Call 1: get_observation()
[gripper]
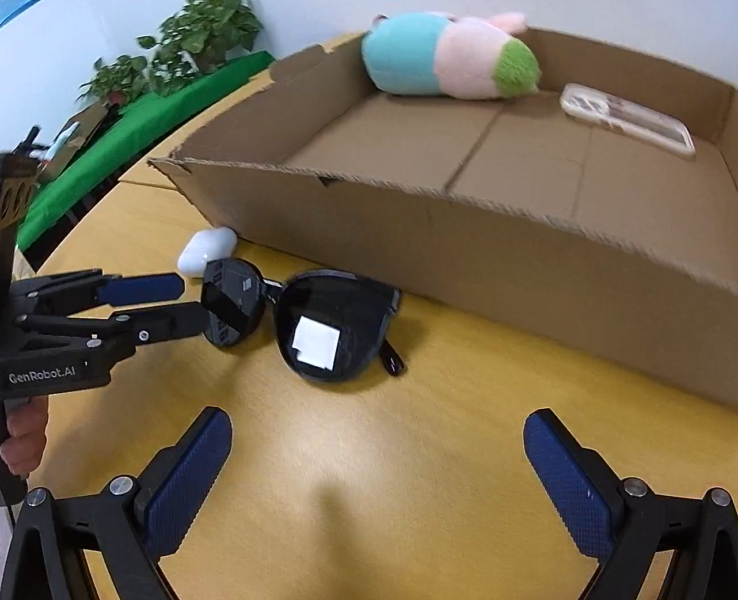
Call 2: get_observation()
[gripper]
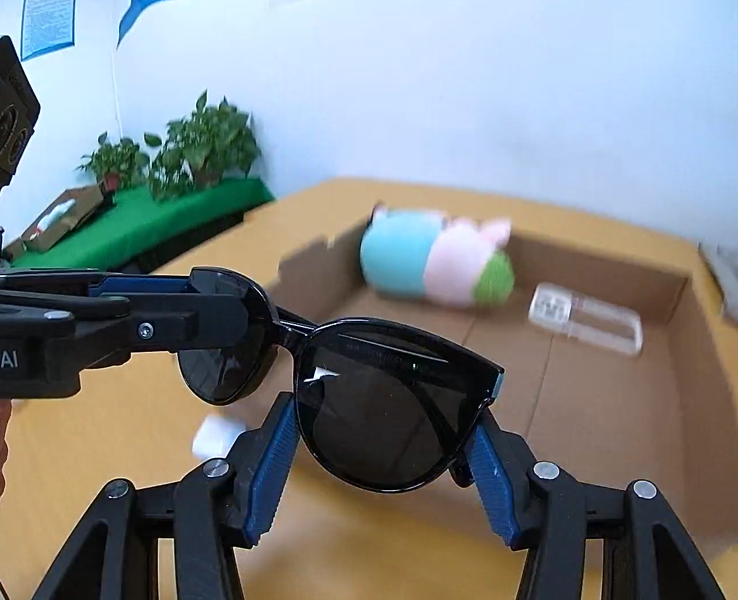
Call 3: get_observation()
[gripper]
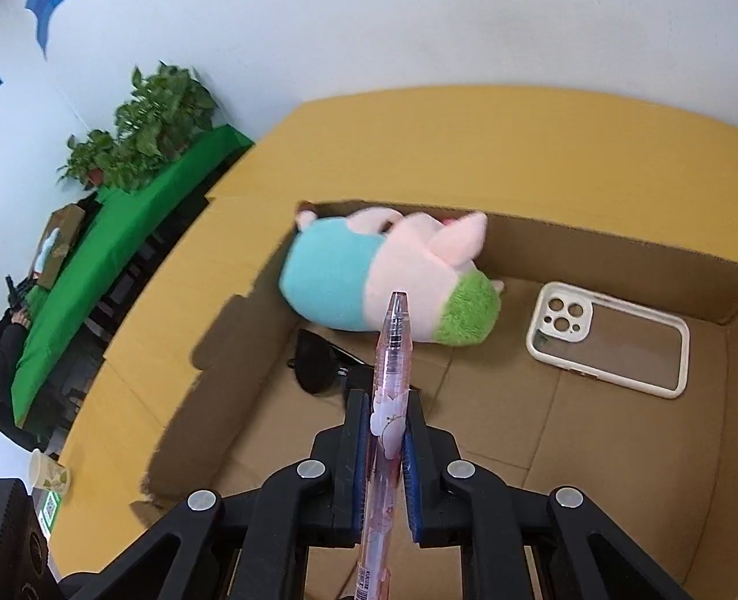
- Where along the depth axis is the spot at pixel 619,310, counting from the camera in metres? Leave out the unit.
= 0.25
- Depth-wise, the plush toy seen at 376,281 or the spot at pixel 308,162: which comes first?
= plush toy seen at 376,281
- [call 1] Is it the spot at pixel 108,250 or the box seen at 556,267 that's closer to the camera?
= box seen at 556,267
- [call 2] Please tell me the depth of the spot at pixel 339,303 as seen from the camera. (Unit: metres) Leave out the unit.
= 0.44
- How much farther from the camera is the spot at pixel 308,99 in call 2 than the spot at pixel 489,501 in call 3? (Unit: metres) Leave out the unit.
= 0.92
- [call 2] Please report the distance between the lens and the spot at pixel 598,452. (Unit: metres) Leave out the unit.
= 0.23
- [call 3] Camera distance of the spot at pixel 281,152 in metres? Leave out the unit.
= 0.67
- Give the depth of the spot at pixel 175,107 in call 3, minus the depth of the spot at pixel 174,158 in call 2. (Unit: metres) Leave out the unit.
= -0.23
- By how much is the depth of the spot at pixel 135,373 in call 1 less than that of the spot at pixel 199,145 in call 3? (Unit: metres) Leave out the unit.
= 0.78
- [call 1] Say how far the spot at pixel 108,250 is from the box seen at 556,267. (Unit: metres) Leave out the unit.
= 0.43
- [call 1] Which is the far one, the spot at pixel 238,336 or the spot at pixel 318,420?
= spot at pixel 238,336
